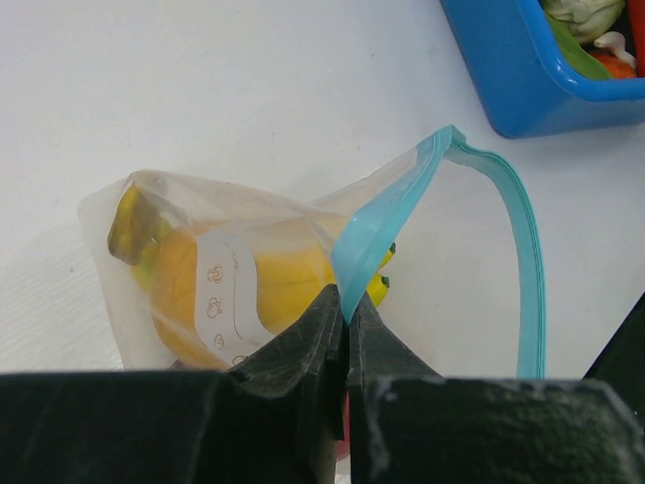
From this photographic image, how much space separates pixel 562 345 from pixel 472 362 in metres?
0.10

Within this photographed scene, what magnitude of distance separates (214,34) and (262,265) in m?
0.29

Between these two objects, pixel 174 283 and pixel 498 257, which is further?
pixel 498 257

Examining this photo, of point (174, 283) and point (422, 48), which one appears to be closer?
point (174, 283)

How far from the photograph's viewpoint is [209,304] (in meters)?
0.25

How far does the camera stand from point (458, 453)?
0.03 m

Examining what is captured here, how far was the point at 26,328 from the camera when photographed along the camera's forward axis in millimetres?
315

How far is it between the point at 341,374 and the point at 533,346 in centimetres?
34.5

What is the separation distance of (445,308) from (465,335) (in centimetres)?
2.9

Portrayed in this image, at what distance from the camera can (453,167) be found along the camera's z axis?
43.4cm

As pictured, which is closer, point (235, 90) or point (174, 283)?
point (174, 283)

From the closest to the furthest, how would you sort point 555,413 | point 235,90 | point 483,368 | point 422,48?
1. point 555,413
2. point 483,368
3. point 235,90
4. point 422,48

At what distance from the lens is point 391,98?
0.45 meters

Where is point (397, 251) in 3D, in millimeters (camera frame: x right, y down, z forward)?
(68, 9, 390)

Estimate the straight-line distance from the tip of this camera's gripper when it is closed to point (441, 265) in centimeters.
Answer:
26.6

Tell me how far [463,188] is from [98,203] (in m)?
0.32

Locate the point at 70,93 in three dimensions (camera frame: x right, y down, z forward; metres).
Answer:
(-0.205, -0.121, 0.377)

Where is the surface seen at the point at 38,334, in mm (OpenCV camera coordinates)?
(-193, 63, 316)

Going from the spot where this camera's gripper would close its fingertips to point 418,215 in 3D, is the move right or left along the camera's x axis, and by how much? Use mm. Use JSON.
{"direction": "right", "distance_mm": 82}

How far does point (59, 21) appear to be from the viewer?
0.40m

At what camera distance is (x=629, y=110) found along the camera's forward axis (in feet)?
1.36

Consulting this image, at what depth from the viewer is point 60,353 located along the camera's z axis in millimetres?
314

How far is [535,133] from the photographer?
0.44 meters

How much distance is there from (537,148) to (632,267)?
0.542 feet

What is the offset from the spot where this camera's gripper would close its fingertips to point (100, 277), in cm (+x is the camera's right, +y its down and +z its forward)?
(-17.1, 0.8, 18.5)

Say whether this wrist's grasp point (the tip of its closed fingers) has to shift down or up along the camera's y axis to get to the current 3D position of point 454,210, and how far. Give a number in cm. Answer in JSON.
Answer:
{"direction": "up", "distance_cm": 4.9}

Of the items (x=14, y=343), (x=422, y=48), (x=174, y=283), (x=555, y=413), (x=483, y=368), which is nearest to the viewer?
(x=555, y=413)
